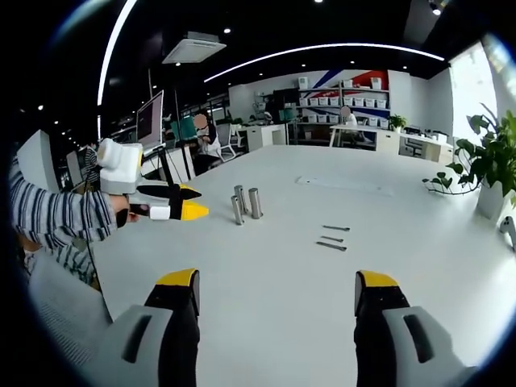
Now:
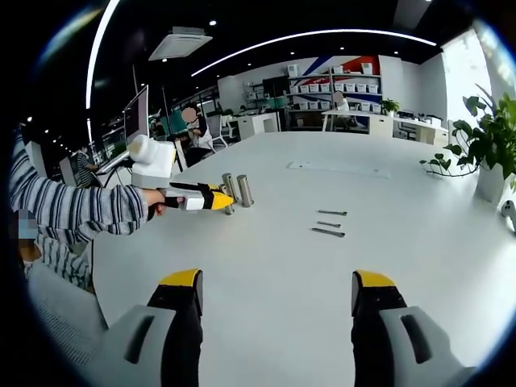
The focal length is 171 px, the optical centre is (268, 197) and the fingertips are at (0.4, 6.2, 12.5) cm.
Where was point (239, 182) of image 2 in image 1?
[250, 195]
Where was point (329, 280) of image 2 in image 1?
[330, 290]
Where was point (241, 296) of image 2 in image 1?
[245, 301]
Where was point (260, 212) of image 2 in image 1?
[269, 224]
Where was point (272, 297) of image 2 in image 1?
[276, 303]
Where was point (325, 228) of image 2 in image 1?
[329, 242]
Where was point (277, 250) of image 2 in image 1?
[283, 260]
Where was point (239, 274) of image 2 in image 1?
[245, 281]
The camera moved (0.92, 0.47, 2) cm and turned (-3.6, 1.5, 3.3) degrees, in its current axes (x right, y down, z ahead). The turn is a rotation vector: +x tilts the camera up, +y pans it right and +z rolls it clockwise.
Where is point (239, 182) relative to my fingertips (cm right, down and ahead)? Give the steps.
In image 1: (250, 195)
Lens distortion: small
Without the rotation = (250, 195) rotated by (3.6, -1.5, -3.3) degrees = (245, 185)
Parallax in x = 245 − 239 = 6 px, too small to triangulate
Depth ≈ 32.4 cm
Right of the camera = (x − centre x) × depth / focal length = (239 − 268) × 32.4 / 171 = -5.5 cm
Down from the camera = (y − centre y) × depth / focal length = (182 − 197) × 32.4 / 171 = -2.8 cm
Offset = (right, down, depth) − fingertips = (-5.5, -2.8, 32.4) − (0.4, 6.2, 12.5) = (-5.9, -9.0, 19.9) cm
Between the fingers? no
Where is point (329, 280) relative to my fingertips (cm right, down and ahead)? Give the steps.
In image 1: (330, 290)
Lens distortion: too large to triangulate
Depth ≈ 17.9 cm
Right of the camera ≈ 7.3 cm
Down from the camera ≈ 10.0 cm
Offset = (right, down, depth) − fingertips = (7.3, 10.0, 17.9) − (0.4, 6.2, 12.5) = (6.9, 3.8, 5.4) cm
Between the fingers? no
